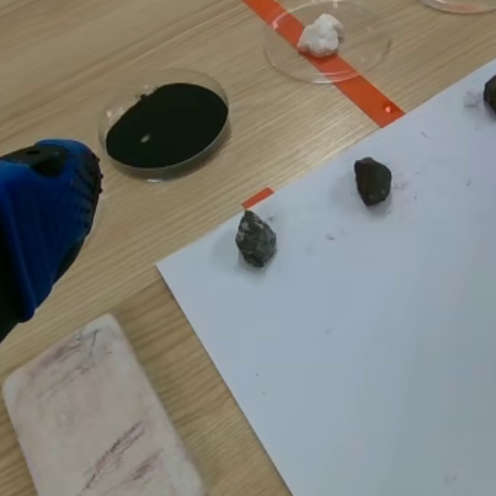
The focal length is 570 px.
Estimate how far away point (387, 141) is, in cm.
35.5
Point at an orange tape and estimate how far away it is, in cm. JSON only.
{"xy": [358, 89], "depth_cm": 38.6}
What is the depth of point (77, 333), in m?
0.29
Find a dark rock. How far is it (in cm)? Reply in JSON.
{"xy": [374, 176], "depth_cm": 32.0}
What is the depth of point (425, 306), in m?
0.29
